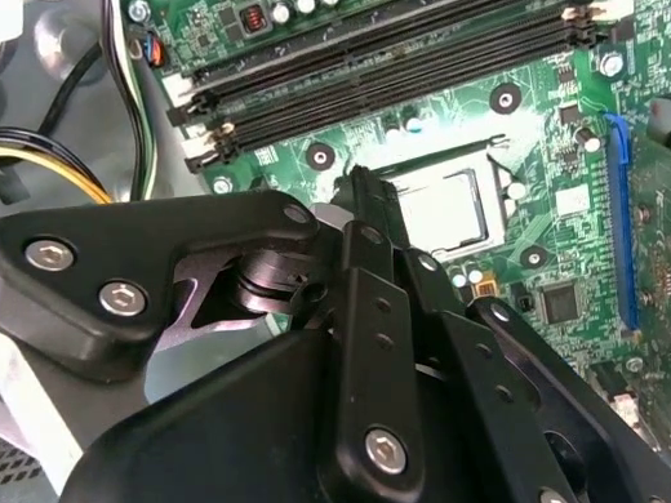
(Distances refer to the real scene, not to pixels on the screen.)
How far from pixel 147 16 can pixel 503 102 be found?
0.448 ft

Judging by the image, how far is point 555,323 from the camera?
24.7 centimetres

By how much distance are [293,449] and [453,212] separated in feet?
0.54

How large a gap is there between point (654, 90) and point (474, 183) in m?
0.07

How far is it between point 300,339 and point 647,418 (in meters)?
0.24

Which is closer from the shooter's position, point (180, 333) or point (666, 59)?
point (180, 333)

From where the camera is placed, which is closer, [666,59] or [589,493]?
[589,493]

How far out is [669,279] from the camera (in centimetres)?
18.7

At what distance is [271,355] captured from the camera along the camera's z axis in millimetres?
80

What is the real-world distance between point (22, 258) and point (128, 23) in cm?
14.2

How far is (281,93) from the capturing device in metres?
0.20

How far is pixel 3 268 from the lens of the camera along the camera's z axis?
68 millimetres

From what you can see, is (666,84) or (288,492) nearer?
(288,492)

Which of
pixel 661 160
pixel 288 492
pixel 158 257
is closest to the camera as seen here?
pixel 288 492

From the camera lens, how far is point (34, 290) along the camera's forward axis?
6.7 centimetres

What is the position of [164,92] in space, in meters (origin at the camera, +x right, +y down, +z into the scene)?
(-0.067, -0.062, 0.196)

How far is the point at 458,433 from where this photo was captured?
0.08m

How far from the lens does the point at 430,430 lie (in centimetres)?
8.1

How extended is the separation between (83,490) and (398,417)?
0.04 metres

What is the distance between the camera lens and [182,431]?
0.06m

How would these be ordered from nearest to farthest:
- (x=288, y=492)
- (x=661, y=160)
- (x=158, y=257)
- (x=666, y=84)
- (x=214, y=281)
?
1. (x=288, y=492)
2. (x=158, y=257)
3. (x=214, y=281)
4. (x=661, y=160)
5. (x=666, y=84)

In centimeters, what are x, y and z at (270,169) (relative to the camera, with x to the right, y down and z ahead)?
(-2.7, -3.4, 21.2)

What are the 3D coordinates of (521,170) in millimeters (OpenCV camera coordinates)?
(77, -33, 210)
